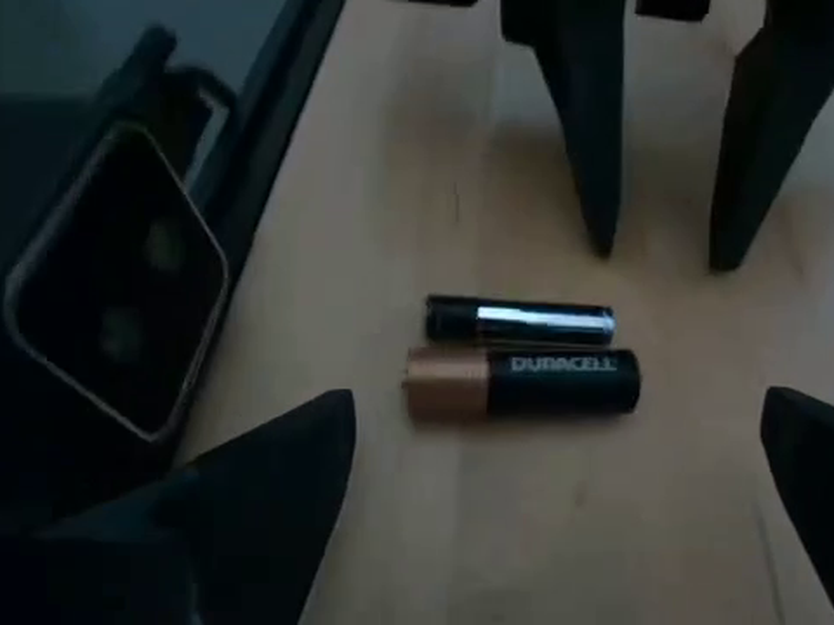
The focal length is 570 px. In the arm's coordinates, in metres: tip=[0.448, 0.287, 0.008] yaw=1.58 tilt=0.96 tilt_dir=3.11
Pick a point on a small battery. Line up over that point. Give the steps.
Small battery: at (466, 320)
Spot straight below the gripper: (542, 442)
Gap right in the image ~ -0.018 m
Gap up in the image ~ 0.025 m
Image right, in the arm's axes = (cos(yaw), sin(yaw)) = (cos(1.58), sin(1.58)) = (-0.009, 1.000)
Image up, in the arm's axes = (-sin(yaw), cos(yaw)) = (-1.000, -0.009)
Move = gap right * image right + gap up * image up = -0.018 * (-0.009, 1.000) + 0.025 * (-1.000, -0.009) = (-0.025, -0.018) m
Target = tip + move = (0.448, 0.287) + (-0.025, -0.018) = (0.423, 0.269) m
Distance to move = sqrt((-0.025)**2 + (-0.018)**2) = 0.031 m
Already lined up (within 0.02 m)? 0.031 >= 0.02, so no
